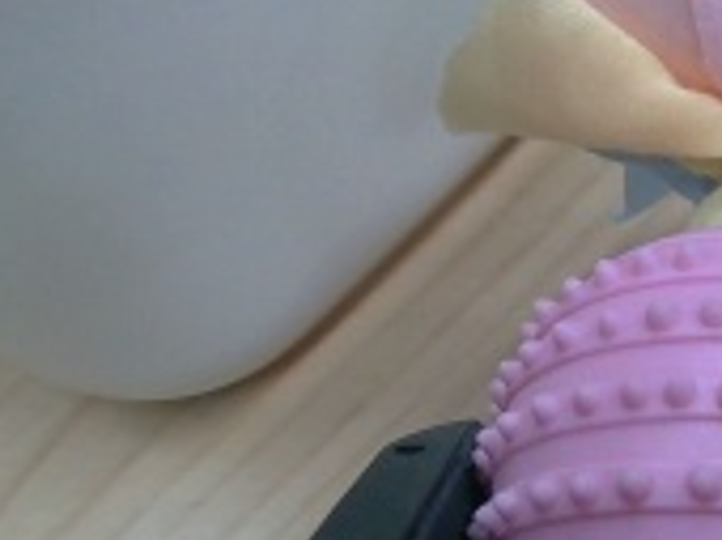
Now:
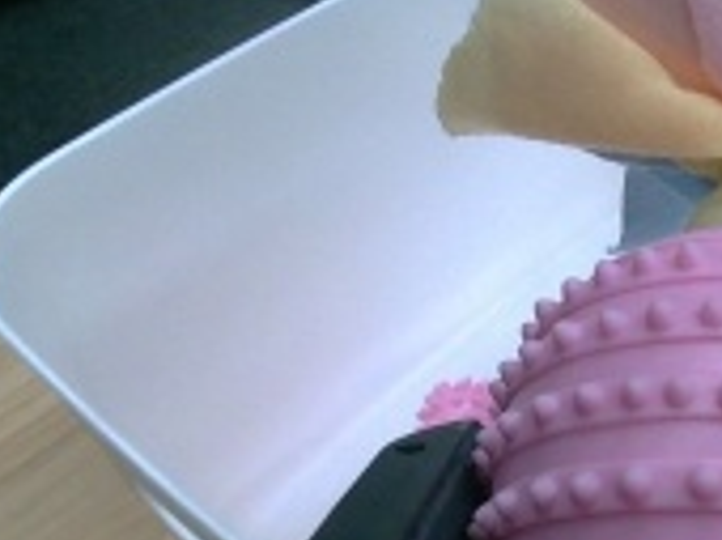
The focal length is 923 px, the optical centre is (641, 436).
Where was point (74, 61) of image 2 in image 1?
out of view
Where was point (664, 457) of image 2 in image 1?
moved
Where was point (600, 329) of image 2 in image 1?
moved
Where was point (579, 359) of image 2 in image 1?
moved
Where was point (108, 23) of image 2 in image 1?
out of view
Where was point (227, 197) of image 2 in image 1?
out of view
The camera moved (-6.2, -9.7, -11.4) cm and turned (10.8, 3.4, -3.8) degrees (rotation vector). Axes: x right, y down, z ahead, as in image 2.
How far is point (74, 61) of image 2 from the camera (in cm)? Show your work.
Match in image 1: out of view, so can't triangulate
Depth ≈ 136.4 cm
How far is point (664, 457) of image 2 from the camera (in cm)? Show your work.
Match in image 1: it moved, so can't triangulate
Depth ≈ 6.6 cm
